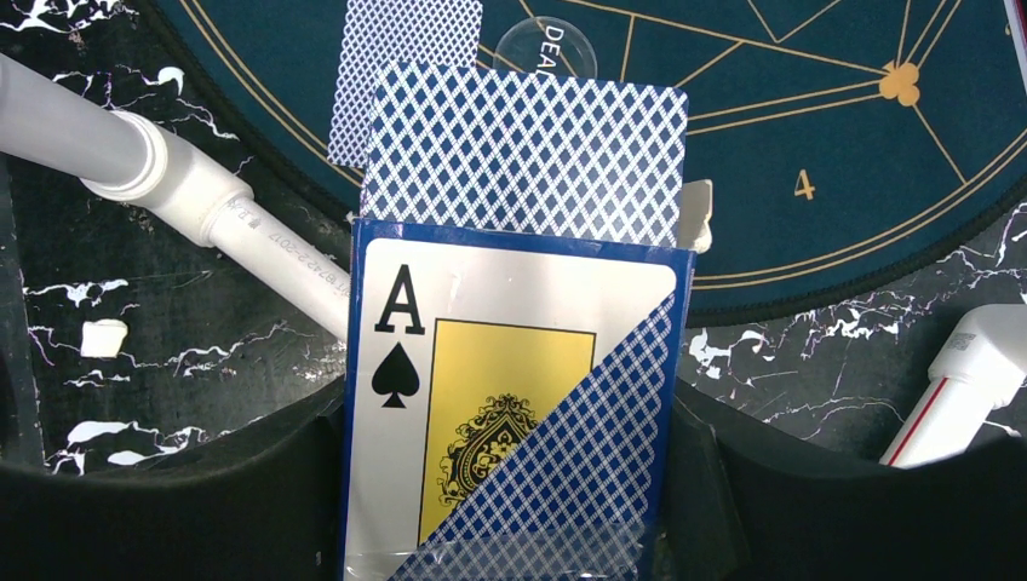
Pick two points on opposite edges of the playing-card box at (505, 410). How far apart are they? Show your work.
Physical size ≈ 5.9 cm
Opposite edges: (347, 398), (666, 424)
Apparent size = sqrt((666 - 347)^2 + (424 - 398)^2) = 320 px
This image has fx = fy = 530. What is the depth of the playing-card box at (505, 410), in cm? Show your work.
Depth = focal length * physical size / apparent size = 530 * 5.9 / 320 = 9.8 cm
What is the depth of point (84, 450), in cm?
23.9
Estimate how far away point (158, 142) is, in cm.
19.5
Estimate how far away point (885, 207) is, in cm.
27.3
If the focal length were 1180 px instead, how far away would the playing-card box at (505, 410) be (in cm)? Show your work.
Depth = focal length * physical size / apparent size = 1180 * 5.9 / 320 = 21.8 cm
